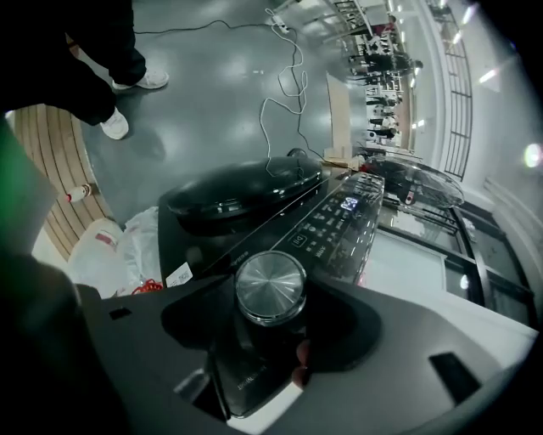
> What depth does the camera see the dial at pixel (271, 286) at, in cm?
approx. 9.2cm
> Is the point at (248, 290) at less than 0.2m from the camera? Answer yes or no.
yes
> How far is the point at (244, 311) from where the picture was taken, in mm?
approx. 82mm
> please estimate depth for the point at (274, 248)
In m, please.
approx. 0.150m
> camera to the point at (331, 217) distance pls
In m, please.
approx. 0.185m
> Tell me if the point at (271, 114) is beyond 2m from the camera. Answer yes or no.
no
